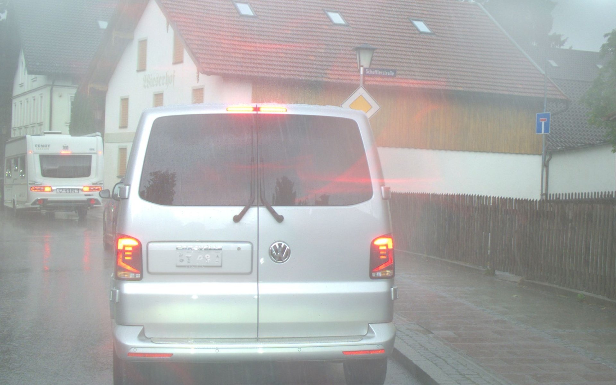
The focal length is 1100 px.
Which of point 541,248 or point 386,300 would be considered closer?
point 386,300

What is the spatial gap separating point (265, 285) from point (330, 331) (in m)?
0.48

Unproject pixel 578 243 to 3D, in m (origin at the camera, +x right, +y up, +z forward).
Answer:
(3.11, -0.62, 12.55)

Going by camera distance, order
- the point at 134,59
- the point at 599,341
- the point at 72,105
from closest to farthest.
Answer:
the point at 599,341 < the point at 134,59 < the point at 72,105

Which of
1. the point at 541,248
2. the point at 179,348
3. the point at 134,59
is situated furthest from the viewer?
the point at 134,59

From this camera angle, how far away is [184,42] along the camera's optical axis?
138 ft

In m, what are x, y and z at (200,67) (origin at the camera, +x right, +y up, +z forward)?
(-3.91, 4.43, 40.56)

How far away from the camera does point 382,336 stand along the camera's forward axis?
6685 mm

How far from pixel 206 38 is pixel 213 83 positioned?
5.48 feet

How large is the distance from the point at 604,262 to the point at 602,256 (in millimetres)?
68

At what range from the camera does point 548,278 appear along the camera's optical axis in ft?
43.9

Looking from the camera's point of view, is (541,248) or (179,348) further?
(541,248)

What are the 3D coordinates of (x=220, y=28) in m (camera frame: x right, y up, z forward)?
(-3.11, 5.79, 39.97)

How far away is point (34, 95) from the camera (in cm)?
7018

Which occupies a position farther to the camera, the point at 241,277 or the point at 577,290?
the point at 577,290

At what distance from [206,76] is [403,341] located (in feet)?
112

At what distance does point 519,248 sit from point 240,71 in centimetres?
2427

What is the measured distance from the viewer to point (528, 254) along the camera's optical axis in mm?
14202

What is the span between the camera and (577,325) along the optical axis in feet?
34.6

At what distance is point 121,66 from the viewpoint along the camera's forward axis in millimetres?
47758

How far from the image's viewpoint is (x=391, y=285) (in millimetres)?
6759

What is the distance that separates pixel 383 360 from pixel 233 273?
1.05 meters

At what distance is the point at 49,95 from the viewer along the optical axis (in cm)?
6442
